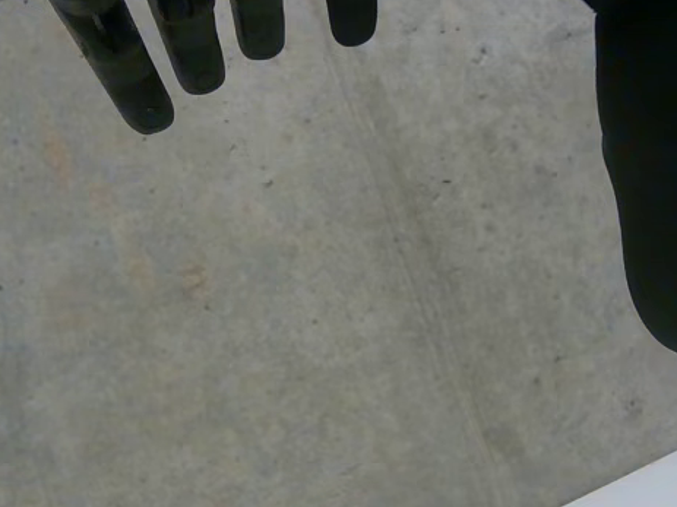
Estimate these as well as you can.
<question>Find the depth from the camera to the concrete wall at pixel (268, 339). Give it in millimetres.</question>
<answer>665 mm from the camera.</answer>
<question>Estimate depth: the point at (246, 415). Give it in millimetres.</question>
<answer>That's 652 mm.</answer>
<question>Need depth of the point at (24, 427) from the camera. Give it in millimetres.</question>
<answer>Its depth is about 622 mm.</answer>
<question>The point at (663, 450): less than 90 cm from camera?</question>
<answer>Yes</answer>
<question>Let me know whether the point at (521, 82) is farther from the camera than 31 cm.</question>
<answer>Yes</answer>
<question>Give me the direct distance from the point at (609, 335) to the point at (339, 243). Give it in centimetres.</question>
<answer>About 36.8 cm, straight-line.</answer>
